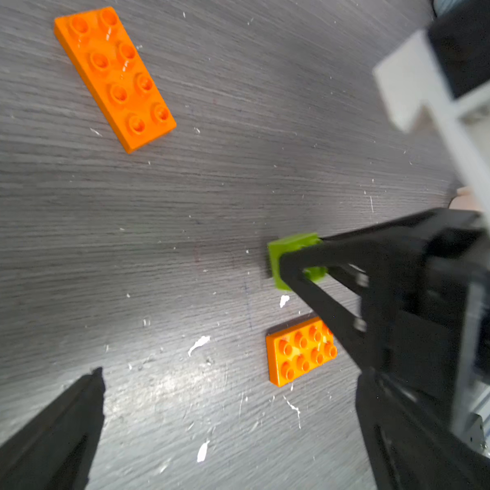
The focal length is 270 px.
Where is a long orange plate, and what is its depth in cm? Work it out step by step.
Location: (115, 76)
Endpoints: (88, 88), (141, 59)
Size in pixels = √((141 - 88)² + (88 - 59)²) = 60 px
Real size ≈ 3.3 cm
Distance from the camera = focal length × real size / size in pixels = 270 × 3.3 / 60 = 14.8 cm
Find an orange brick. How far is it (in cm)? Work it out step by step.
Location: (300, 350)
Endpoints: (286, 328), (308, 372)
Size in pixels = √((308 - 286)² + (372 - 328)²) = 49 px
Real size ≈ 3.6 cm
Distance from the camera = focal length × real size / size in pixels = 270 × 3.6 / 49 = 19.8 cm
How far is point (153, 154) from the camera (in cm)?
16.1
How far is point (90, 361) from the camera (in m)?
0.136
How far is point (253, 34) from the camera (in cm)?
21.1
